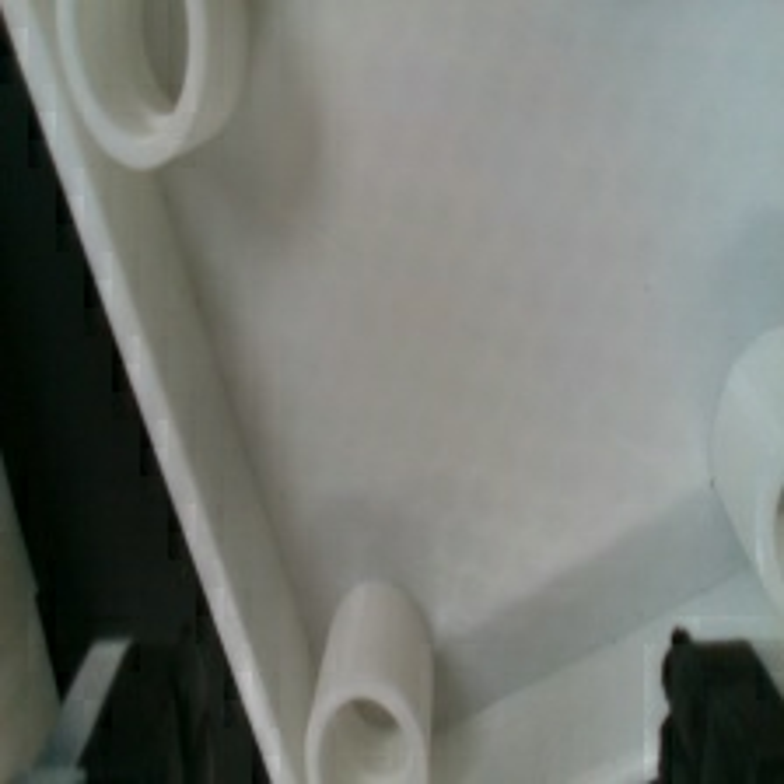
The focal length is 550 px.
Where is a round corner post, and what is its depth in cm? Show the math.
Location: (365, 687)
Opposite edges: (320, 682), (432, 682)
Span in the image = 432 - 320 = 112 px
Real span ≈ 3.1 cm
Distance from the camera = focal length * real span / span in the image = 550 * 3.1 / 112 = 15.2 cm
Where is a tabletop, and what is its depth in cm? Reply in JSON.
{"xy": [467, 295], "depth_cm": 14.6}
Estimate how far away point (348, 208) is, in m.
0.14
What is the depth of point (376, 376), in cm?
15.3
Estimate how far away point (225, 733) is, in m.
0.18
